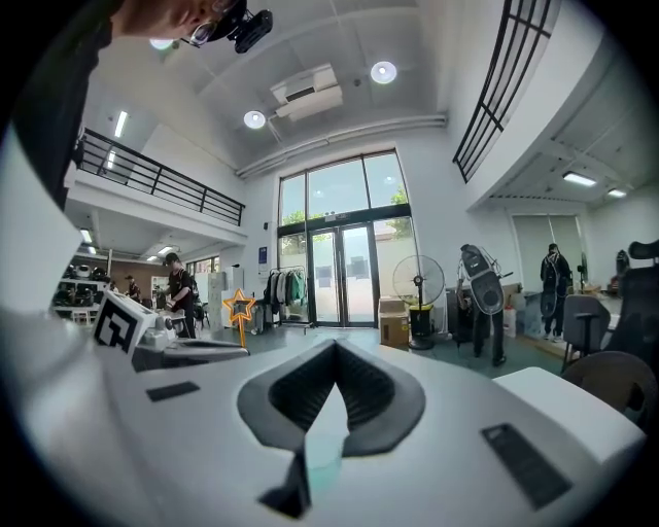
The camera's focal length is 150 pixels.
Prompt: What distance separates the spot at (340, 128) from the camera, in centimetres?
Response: 373.4 cm.

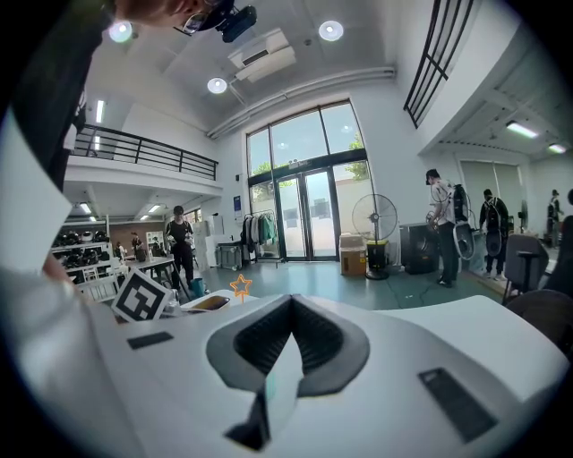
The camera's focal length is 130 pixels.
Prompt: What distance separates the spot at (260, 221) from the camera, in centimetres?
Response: 354.7 cm.

